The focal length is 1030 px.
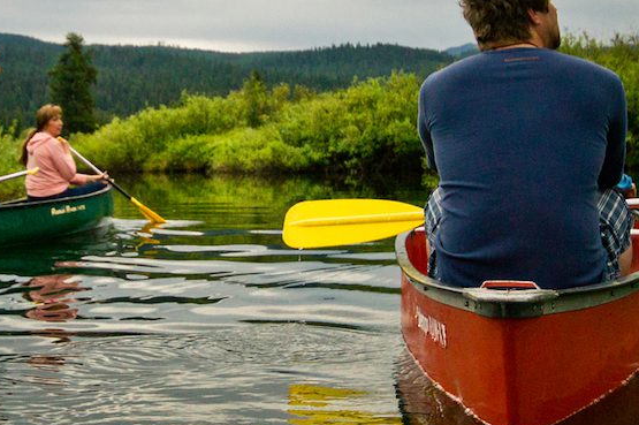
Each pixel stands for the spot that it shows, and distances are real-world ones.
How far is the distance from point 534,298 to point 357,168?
31131mm

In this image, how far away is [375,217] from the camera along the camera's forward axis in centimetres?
705

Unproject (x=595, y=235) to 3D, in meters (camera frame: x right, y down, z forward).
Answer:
(1.08, 0.09, 4.13)

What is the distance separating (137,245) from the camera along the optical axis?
1190 centimetres

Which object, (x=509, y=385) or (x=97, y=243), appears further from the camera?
(x=97, y=243)

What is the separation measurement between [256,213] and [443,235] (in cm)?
1295

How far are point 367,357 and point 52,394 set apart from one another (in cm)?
176

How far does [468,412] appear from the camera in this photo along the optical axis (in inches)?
167

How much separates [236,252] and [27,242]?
2.54 m

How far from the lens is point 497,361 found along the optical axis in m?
3.76

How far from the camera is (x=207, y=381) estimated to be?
4.99m

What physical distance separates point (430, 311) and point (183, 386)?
1.30 m

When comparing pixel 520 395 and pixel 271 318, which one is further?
pixel 271 318

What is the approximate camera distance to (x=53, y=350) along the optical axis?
5.73 m

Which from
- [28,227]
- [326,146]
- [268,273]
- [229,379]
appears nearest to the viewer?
[229,379]

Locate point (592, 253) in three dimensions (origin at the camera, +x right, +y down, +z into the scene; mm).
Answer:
(1057, 160, 4101)

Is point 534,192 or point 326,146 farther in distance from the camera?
point 326,146

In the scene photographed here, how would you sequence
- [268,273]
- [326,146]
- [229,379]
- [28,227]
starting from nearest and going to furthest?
[229,379], [268,273], [28,227], [326,146]

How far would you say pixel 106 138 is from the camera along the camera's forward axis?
48197 millimetres

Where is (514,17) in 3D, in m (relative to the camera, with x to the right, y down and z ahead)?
(0.78, -0.78, 4.17)

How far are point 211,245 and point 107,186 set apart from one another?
264cm

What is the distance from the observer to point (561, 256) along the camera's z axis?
3.98 meters

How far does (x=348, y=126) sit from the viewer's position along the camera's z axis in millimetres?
34527
